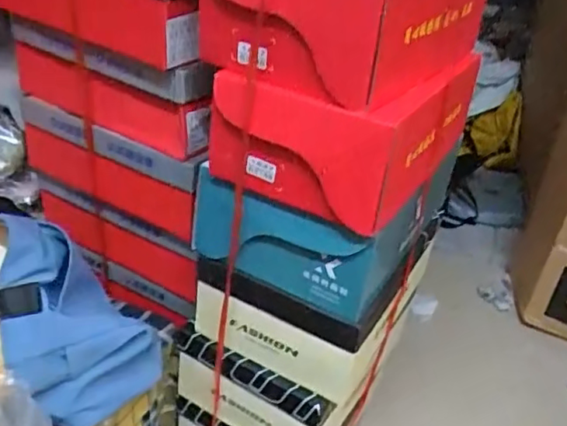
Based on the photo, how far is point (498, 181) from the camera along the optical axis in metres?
1.80

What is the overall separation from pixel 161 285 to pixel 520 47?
4.930 feet

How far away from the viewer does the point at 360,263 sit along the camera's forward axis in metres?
0.59

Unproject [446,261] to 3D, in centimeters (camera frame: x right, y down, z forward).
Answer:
(48.6, 14.4, 177.4)

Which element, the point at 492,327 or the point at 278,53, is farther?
the point at 492,327

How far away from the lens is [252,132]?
556 millimetres

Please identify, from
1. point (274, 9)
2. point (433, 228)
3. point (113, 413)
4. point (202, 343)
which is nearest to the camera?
point (274, 9)

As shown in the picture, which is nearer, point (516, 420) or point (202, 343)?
point (202, 343)

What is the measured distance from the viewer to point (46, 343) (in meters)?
0.60

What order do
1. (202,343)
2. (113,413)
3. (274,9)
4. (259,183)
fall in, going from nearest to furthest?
(274,9) → (259,183) → (113,413) → (202,343)

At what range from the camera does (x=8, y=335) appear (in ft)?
1.97

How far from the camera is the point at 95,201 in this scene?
81.2cm

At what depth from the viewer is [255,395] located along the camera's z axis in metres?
0.72

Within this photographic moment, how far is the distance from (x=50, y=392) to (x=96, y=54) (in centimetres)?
37.6

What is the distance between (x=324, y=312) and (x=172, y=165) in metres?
0.25

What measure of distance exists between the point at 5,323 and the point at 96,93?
0.954 ft

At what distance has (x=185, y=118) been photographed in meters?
0.68

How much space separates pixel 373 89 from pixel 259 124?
111 millimetres

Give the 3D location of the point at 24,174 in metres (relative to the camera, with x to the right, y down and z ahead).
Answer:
(-0.404, -0.060, 0.930)

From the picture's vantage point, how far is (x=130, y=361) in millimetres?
658

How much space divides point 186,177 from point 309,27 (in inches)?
11.17

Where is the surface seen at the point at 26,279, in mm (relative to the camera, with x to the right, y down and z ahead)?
(-267, 69, 621)

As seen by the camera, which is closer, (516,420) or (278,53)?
(278,53)
